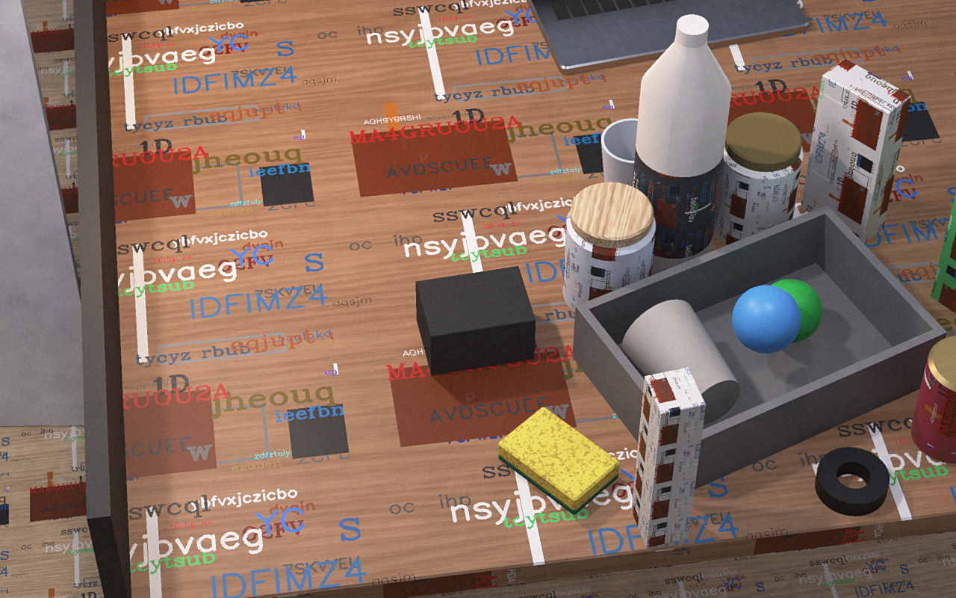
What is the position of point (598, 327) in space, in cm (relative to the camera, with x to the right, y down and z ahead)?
(11.7, 2.7, 198.1)

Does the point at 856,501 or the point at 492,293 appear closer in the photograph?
the point at 856,501

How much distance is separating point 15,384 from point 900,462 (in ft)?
4.636

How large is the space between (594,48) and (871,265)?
484 mm

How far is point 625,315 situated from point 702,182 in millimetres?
153

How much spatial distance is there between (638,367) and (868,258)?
26.3 cm

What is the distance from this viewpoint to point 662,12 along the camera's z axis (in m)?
2.409

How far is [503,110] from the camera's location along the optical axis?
90.85 inches

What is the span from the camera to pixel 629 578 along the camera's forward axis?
278.8 cm

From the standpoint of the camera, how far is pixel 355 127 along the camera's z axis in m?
2.286

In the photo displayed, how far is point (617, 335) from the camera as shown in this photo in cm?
205.1

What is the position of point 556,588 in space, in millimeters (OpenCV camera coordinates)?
(106, 393, 2776)

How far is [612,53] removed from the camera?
235.8cm

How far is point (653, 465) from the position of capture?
5.933 feet

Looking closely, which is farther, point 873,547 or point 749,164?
point 873,547

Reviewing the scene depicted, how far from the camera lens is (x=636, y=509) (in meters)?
1.900

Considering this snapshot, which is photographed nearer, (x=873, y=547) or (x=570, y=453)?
(x=570, y=453)

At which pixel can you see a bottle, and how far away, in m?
(683,143), 1.977 m

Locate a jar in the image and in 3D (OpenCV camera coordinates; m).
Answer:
(757,176), at (0.284, -0.125, 2.070)
